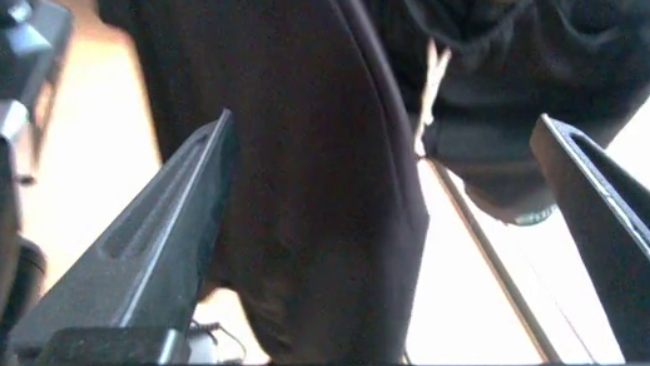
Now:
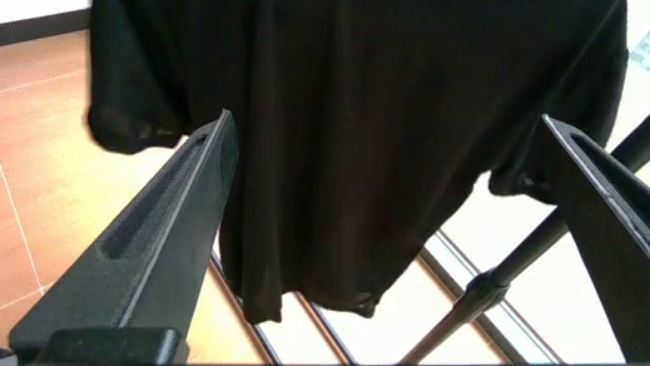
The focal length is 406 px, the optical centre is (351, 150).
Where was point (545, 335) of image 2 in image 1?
out of view
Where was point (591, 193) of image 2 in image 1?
on the gripper
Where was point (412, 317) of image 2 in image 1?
out of view
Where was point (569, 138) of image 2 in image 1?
on the gripper
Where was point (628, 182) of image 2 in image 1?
on the gripper
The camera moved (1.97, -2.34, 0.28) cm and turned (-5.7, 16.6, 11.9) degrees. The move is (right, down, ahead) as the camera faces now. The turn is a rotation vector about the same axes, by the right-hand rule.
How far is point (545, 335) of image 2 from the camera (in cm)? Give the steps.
In image 1: out of view, so can't triangulate
Estimated depth ~ 121.9 cm
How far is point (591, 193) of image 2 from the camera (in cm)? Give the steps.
In image 1: it moves with the camera, so can't triangulate
Estimated depth ~ 11.2 cm
